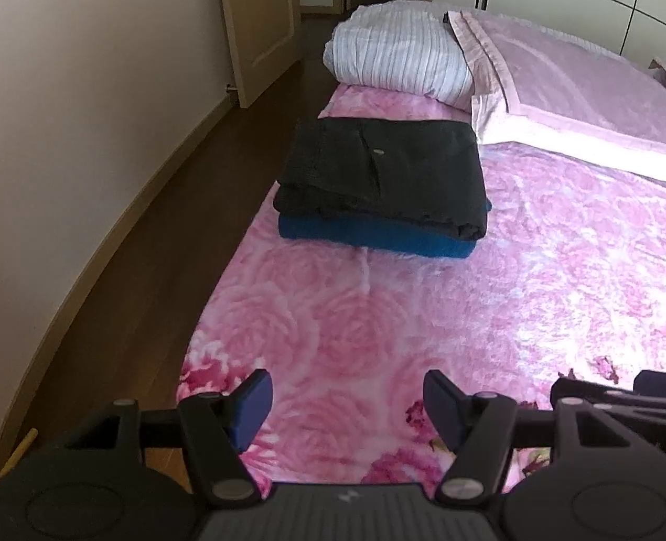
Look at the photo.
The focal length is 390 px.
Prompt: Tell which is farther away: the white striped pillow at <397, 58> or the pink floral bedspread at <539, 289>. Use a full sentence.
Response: From the camera's viewpoint, the farther of the white striped pillow at <397, 58> and the pink floral bedspread at <539, 289> is the white striped pillow.

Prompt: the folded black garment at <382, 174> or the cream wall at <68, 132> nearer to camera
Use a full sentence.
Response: The folded black garment at <382, 174> and the cream wall at <68, 132> differ in depth, and the closer of them is the folded black garment.

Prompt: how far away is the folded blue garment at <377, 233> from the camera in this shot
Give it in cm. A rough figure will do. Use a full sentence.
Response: Seen from the camera, the folded blue garment at <377, 233> lies at a depth of 55 cm.

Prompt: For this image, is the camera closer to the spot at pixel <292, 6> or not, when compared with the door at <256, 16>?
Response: No

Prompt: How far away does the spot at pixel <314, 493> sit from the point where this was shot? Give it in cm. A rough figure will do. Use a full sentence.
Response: The spot at pixel <314, 493> appears at a camera distance of 6 cm.

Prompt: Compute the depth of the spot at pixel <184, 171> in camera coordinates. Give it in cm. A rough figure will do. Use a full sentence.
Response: The spot at pixel <184, 171> is at a depth of 149 cm.

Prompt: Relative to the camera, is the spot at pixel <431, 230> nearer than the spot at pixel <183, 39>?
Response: Yes

